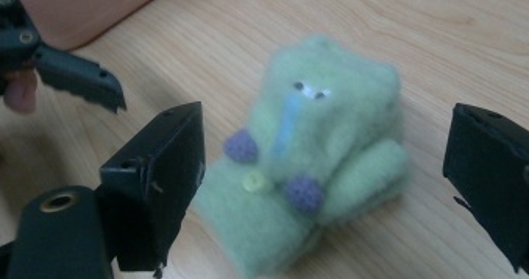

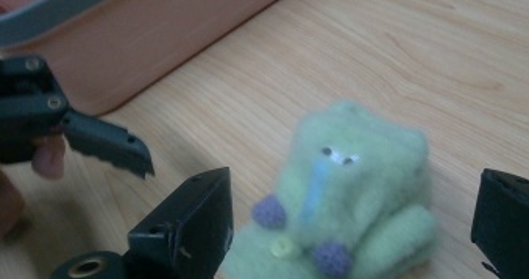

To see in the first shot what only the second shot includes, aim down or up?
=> Up.
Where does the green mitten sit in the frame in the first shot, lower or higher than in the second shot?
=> Higher.
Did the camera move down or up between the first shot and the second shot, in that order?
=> Up.
